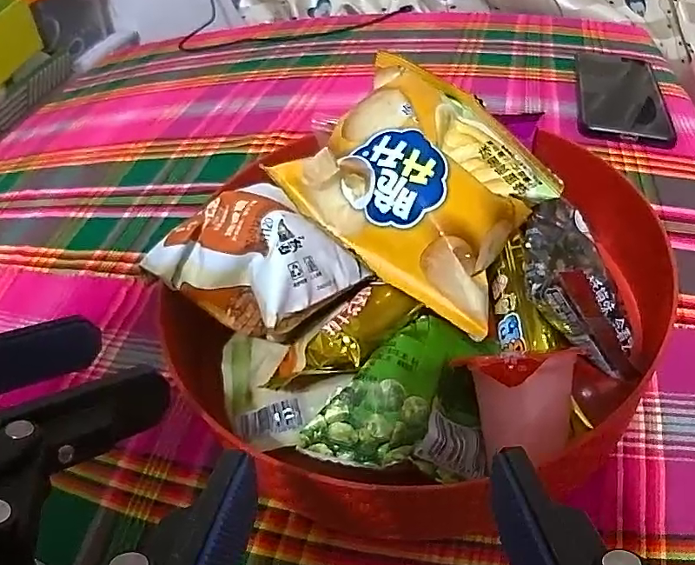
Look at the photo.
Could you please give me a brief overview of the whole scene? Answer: A round red container full of assorted packaged snacks sits on a brightly coloured cloth. A dark phone lies behind it on the right, and a thin dark cable runs across the cloth at the back. Black gripper parts reach in from the left and bottom edges of the view.
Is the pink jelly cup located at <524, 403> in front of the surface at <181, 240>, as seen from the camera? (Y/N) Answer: Y.
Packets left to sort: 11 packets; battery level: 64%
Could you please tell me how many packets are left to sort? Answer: 11 packets
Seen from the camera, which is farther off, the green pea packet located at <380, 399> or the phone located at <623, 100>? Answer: The phone.
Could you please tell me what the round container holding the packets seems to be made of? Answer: It seems to be plastic.
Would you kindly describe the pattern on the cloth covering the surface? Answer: The cloth has a plaid pattern of crossing stripes in pink, green, red, yellow and white.
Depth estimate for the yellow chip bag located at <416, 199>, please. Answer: ~17.8 centimetres.
